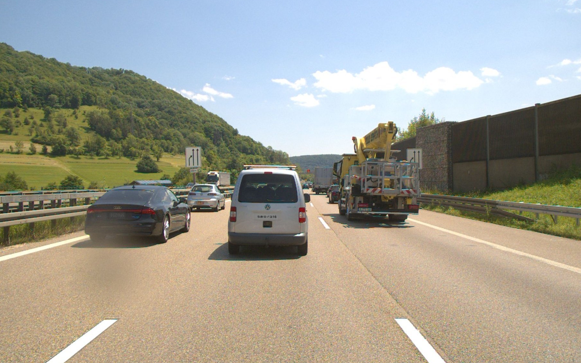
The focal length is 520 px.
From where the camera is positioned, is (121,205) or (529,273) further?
(121,205)

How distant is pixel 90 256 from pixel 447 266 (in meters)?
7.28

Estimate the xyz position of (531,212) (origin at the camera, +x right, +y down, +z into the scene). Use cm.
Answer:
(911, 112, 1956)

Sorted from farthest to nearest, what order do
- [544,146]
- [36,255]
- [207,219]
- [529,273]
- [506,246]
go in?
1. [544,146]
2. [207,219]
3. [506,246]
4. [36,255]
5. [529,273]

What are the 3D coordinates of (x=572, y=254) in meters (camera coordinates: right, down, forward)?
(6.31, 1.56, 11.56)

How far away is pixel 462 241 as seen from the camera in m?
14.2

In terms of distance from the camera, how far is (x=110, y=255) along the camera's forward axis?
11.0 metres

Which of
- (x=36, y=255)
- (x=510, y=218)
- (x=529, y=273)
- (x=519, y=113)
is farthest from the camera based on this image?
(x=519, y=113)

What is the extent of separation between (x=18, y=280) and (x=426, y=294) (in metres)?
6.18

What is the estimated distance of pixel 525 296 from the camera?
7158 millimetres

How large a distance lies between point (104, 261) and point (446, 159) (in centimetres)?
3354

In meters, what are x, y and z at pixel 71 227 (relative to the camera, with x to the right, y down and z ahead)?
(-7.20, 1.44, 17.20)

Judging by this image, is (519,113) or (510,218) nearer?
(510,218)

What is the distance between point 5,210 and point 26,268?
4.94 m

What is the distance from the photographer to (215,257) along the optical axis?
35.7 ft

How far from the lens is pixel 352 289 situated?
25.2 feet

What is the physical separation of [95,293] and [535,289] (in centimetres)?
638

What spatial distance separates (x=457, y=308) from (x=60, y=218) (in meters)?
12.8

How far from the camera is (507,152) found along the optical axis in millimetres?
32420

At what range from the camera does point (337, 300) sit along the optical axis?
6.86 metres

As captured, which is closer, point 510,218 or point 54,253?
point 54,253

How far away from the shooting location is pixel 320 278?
27.6ft

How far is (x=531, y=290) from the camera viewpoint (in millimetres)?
7635
